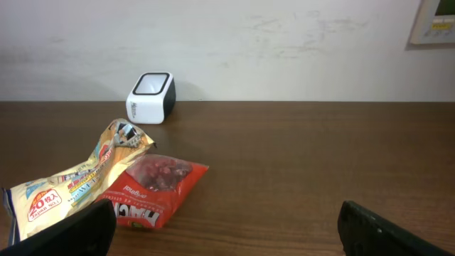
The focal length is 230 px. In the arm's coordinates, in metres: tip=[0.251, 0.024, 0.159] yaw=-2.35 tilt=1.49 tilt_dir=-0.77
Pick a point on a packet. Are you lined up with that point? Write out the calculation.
Packet: at (149, 190)
Spot straight below the gripper: below the picture
Error right in the picture ≈ -0.099 m
Error up in the picture ≈ 0.136 m
Picture right, in the arm's axes = (cos(yaw), sin(yaw)) = (cos(-2.35), sin(-2.35)) = (-0.703, -0.711)
Picture up, in the arm's axes = (-sin(yaw), cos(yaw)) = (0.711, -0.703)
Move = error right × picture right + error up × picture up = -0.099 × (-0.703, -0.711) + 0.136 × (0.711, -0.703) = (0.166, -0.025) m
Goal = tip + move = (0.251, 0.024) + (0.166, -0.025) = (0.417, -0.001) m
Length of the move = √(0.166² + (-0.025)²) = 0.168 m
Lined up (within 0.02 m)? 0.168 ≥ 0.02, so no
